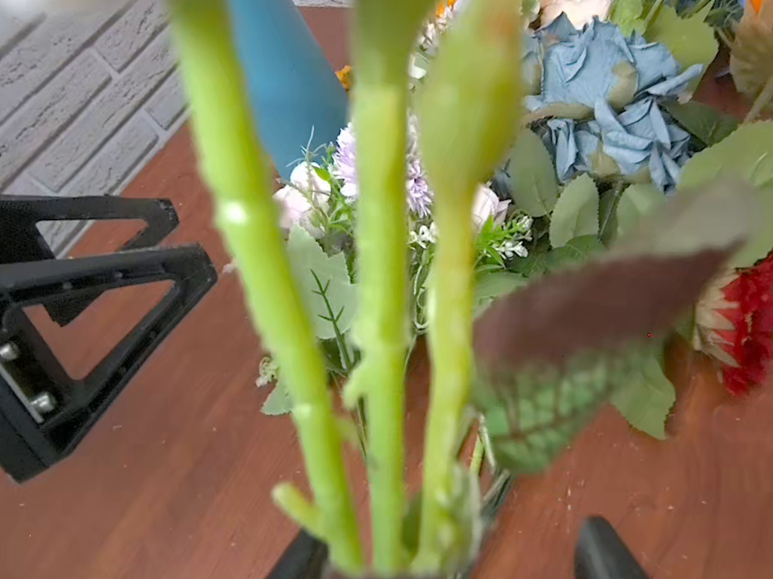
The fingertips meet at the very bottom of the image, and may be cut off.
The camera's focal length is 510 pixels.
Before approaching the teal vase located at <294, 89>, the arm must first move 5.7 in to the left and 0.6 in up.
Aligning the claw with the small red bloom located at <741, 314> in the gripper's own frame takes 6.3 in to the right and 2.6 in down.
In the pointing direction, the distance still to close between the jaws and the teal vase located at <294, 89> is 15.4 in.
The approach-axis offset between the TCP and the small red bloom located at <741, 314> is 7.2 in.
